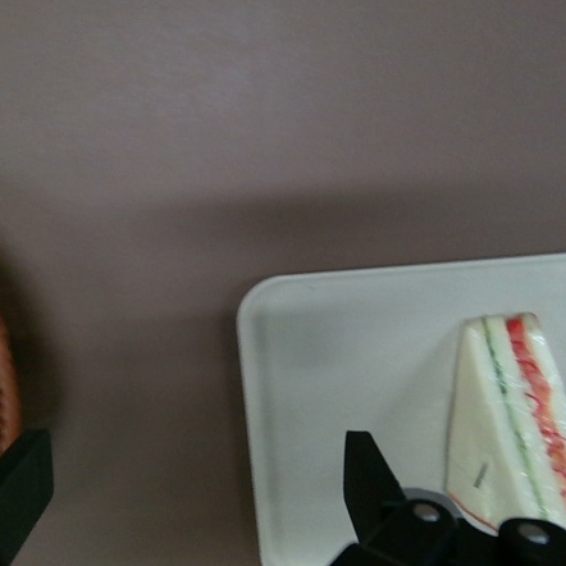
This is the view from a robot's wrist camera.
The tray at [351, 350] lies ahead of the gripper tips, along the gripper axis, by 18.4 centimeters.
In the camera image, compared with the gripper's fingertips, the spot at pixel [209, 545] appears lower.
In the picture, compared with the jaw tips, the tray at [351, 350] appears higher.
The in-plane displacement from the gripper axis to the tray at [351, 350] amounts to 9.2 centimeters to the right and 3.0 centimeters down.
